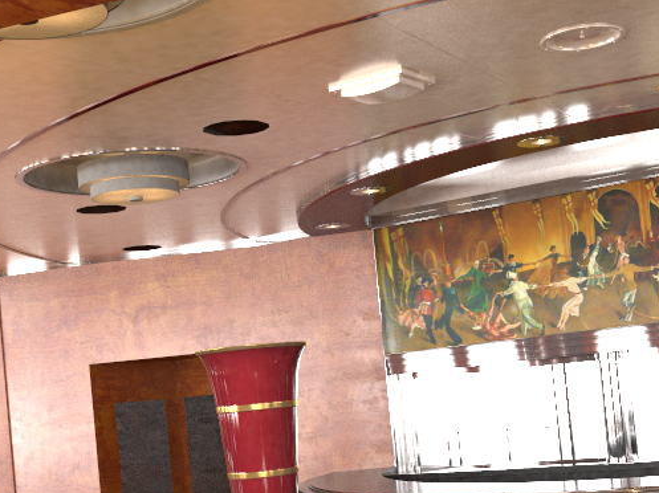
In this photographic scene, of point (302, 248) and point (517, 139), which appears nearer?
point (517, 139)

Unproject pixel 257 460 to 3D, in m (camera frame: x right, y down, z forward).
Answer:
(-0.24, 0.72, 3.91)

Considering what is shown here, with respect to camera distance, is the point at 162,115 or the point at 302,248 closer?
the point at 162,115

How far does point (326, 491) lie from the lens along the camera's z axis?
988 centimetres

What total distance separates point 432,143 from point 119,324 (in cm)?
562

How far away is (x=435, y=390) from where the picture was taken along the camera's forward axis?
478 inches

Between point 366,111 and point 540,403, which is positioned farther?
point 540,403

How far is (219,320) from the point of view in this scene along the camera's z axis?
42.5 feet

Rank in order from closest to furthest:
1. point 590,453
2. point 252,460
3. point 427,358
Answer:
point 252,460, point 590,453, point 427,358

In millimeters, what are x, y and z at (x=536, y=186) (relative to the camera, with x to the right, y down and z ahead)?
(1989, -579, 11296)

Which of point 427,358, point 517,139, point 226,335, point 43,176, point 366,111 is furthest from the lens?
point 226,335

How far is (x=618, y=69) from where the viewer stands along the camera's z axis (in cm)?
703

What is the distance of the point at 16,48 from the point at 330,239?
6957 mm

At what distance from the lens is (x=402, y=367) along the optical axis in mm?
12131

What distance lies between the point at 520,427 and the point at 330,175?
3615 millimetres

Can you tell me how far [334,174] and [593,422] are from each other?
12.2 ft

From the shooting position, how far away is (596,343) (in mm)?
10882

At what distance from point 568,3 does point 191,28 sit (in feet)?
5.91

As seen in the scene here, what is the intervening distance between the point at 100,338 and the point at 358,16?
26.9ft

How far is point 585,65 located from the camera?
22.6ft

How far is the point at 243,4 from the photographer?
17.7ft

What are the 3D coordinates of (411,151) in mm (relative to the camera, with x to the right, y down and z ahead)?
(621, -708, 8911)

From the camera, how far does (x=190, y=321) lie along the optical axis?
13010 mm
